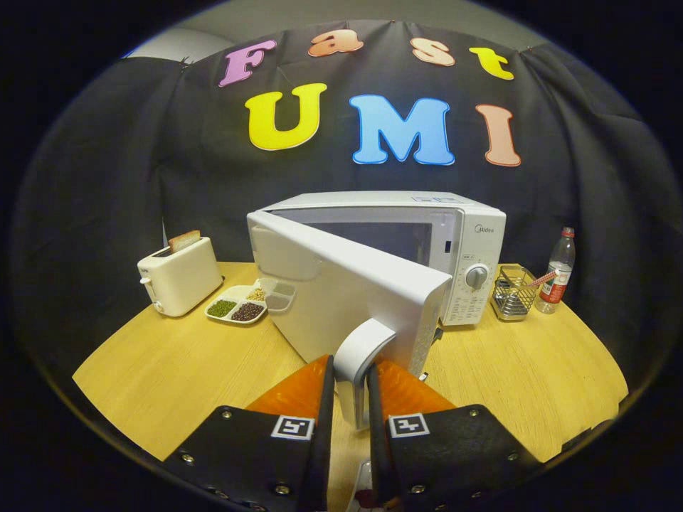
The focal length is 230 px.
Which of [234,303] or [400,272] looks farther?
[234,303]

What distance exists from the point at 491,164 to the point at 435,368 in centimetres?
74.5

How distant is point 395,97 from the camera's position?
596 mm

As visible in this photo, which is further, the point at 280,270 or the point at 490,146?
the point at 490,146

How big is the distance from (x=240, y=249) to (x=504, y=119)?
3.768ft

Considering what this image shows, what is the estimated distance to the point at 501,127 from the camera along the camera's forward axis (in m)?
0.552

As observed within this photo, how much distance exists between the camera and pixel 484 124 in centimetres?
56.7

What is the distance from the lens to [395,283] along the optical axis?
0.115m

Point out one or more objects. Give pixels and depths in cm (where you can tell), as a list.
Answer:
- white tray (241, 304): 51.0 cm
- clear bottle (558, 272)
- door handle (360, 355): 11.3 cm
- cream toaster (179, 283): 45.3 cm
- wire basket (513, 293)
- microwave (458, 242): 29.7 cm

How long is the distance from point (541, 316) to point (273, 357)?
0.542 m

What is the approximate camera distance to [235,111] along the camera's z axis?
2.161 feet

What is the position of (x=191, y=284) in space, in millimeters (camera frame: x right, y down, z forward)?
(-380, 76, 495)

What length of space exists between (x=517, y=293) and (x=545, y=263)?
569 millimetres

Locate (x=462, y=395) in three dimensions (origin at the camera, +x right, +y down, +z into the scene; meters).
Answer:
(0.157, 0.210, 0.222)

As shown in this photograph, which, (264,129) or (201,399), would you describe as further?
(264,129)

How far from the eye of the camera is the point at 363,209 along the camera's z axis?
313 mm

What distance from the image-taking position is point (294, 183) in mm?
755

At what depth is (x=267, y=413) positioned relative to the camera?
0.066 m
